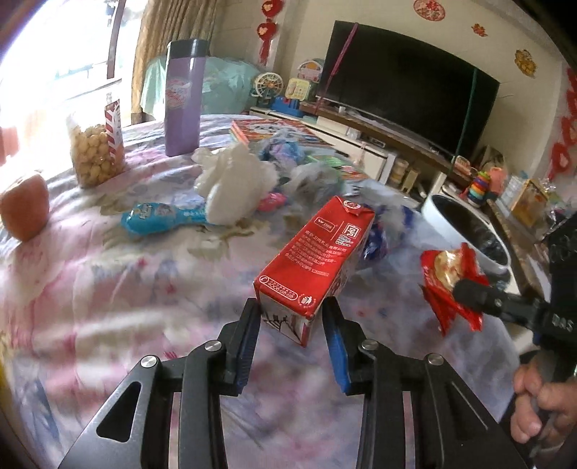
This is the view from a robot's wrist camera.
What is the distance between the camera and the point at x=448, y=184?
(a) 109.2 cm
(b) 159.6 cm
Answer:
a
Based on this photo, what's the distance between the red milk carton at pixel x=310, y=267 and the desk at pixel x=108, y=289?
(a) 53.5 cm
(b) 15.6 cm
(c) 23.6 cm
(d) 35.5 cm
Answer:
b
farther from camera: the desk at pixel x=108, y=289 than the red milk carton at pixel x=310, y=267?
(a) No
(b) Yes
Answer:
b
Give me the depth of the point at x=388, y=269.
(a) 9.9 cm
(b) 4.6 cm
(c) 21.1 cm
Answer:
c
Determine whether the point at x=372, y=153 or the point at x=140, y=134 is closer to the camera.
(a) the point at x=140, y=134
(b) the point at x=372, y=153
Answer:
a
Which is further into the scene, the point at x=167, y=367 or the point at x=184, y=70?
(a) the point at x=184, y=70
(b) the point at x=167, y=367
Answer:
a
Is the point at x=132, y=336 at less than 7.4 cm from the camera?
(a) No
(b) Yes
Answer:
a
